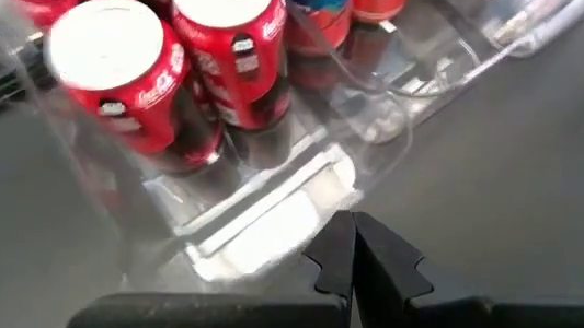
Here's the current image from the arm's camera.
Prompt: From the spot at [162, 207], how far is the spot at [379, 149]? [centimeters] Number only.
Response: 19.0

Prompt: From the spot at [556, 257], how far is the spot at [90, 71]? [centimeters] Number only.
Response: 35.6

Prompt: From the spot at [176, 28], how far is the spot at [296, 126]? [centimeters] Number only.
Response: 13.5

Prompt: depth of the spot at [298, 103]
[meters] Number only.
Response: 0.325

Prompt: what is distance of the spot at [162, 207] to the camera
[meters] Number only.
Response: 0.298

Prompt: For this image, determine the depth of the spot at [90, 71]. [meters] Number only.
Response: 0.186

